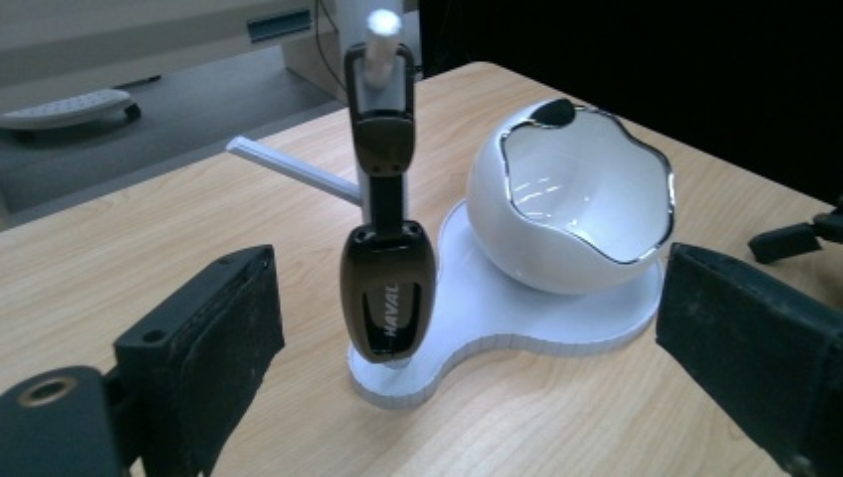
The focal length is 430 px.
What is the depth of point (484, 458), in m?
0.23
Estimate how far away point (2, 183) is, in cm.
133.2
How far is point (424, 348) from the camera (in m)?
0.27
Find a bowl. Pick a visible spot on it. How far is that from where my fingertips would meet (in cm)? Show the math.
Where the fingertips would meet: at (458, 267), depth ≈ 11.4 cm
Bowl: at (569, 199), depth ≈ 33.2 cm
Forward = object depth - fingertip depth = 33.2 - 11.4 = 21.8 cm
Right of the fingertips ≈ 10.4 cm
Down from the fingertips ≈ -3.8 cm
Distance = √(forward² + right² + down²) = √(21.8² + 10.4² + (-3.8)²) = 24.5 cm
